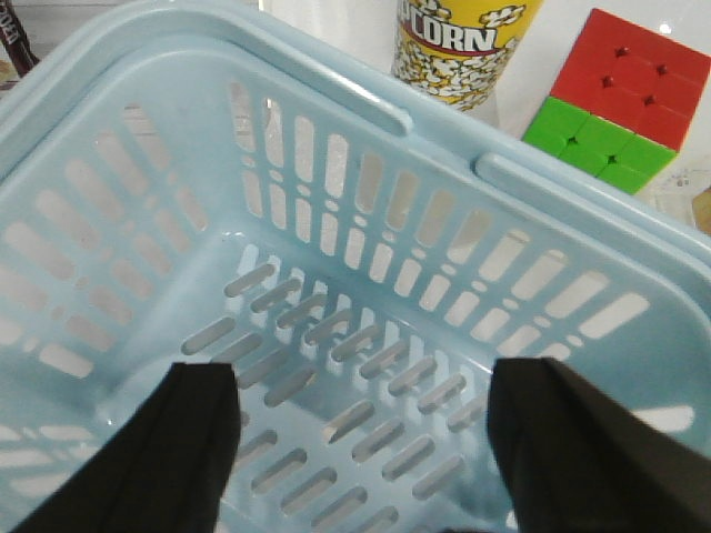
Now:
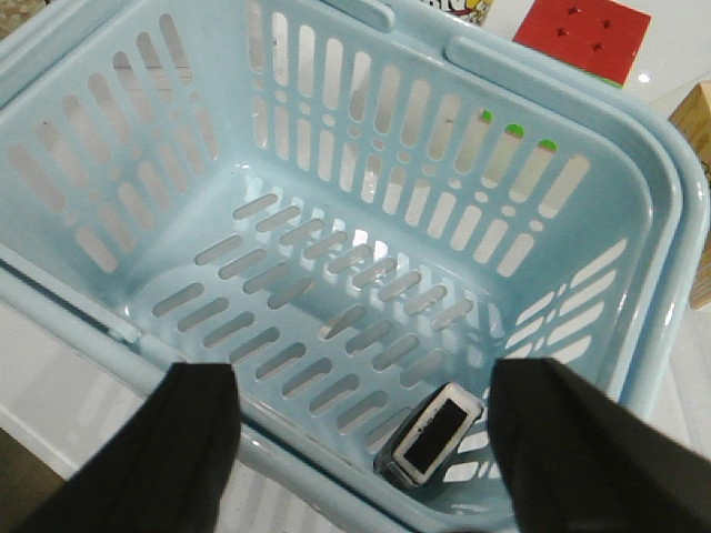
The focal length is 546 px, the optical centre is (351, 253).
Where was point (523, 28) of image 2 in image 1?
[563, 77]
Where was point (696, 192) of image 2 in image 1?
out of view
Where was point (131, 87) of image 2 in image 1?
[95, 192]
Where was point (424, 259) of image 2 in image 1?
[440, 343]
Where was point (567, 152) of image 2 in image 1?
[620, 288]
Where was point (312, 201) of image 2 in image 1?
[314, 273]
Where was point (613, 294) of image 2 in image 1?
hidden
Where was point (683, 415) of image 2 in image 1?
out of view
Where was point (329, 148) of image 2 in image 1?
[332, 228]
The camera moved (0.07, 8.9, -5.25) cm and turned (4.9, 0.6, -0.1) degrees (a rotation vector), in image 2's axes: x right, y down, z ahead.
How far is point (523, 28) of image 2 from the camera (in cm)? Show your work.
Match in image 1: (563, 77)
Lens distortion: small
Corrected for the turn = (563, 77) rotated by (-4.9, -0.6, 0.1) degrees = (552, 128)
Disparity in y = 128 - 28 = 100 px
Pixels from centre = 128 - 253 = -125 px
Depth = (focal length × move down - pixels from centre × move ahead) / disparity = (546 × 8.9 - (-125) × (-5.25)) / 100 = (4859.4 - 656.25) / 100 = 4203.15 / 100 = 42.0 cm
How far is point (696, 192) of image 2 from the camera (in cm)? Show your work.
Match in image 1: out of view, so can't triangulate
Estimated depth ≈ 24.6 cm
